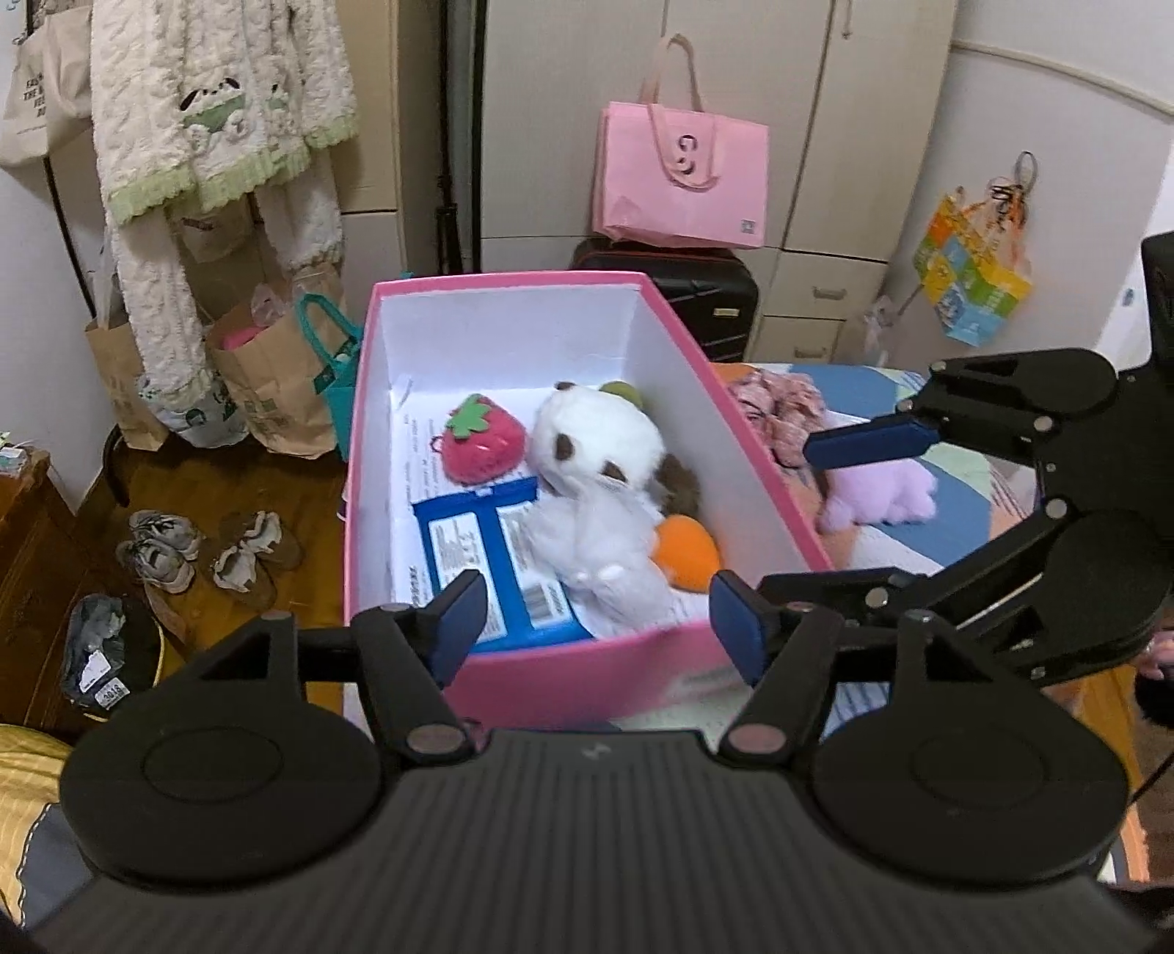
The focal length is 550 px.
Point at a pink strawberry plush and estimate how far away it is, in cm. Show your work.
Position in the image: (483, 442)
Endpoints: (454, 481), (505, 410)
Size in pixels = √((505 - 454)² + (481 - 410)²) = 87 px
Real size ≈ 5.9 cm
Distance from the camera = focal length × real size / size in pixels = 550 × 5.9 / 87 = 37.3 cm
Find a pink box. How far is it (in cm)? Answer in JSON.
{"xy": [523, 332], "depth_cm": 41.2}
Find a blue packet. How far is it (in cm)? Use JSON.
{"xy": [475, 528], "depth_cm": 33.0}
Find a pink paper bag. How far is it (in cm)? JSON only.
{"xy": [679, 177], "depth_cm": 89.9}
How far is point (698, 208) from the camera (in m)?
0.922
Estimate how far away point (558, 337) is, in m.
0.423
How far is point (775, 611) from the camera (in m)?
0.109
